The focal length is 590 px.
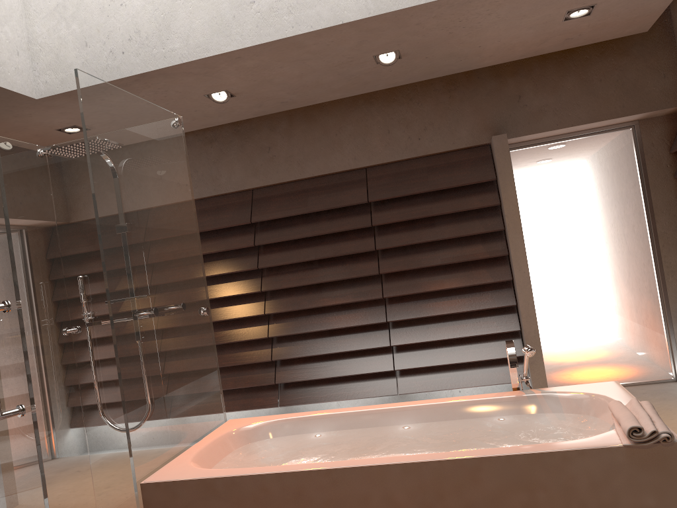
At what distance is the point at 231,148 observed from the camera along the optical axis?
16.1 ft

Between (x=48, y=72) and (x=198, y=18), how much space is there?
99 cm

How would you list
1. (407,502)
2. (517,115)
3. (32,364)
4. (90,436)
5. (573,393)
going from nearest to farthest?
(407,502) < (573,393) < (32,364) < (90,436) < (517,115)

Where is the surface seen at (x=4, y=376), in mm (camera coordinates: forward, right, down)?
(2121, -1207, 441)

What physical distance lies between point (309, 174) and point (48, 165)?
197 cm

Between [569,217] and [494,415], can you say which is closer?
[494,415]

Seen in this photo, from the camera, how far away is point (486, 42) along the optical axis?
3.70 m

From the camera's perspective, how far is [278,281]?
4.77 metres

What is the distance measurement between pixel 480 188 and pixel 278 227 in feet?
5.38

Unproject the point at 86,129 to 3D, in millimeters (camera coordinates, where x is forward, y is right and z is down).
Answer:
(2396, -1028, -507)

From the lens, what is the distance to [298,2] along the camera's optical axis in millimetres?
3137

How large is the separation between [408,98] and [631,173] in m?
1.80

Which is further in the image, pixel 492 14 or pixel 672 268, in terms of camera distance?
pixel 672 268

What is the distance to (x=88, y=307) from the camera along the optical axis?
340 cm

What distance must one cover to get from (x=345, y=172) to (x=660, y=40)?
8.12 ft

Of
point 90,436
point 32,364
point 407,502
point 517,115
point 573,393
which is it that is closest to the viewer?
point 407,502

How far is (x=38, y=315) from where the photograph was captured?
3195 mm

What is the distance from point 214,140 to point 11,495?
10.9 ft

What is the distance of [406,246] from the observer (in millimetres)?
4613

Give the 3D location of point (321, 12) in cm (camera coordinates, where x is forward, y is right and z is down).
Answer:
(311, -9, -128)

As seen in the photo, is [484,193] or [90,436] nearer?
[90,436]

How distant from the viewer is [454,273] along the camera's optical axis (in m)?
4.49

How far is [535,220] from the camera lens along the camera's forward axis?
465 centimetres
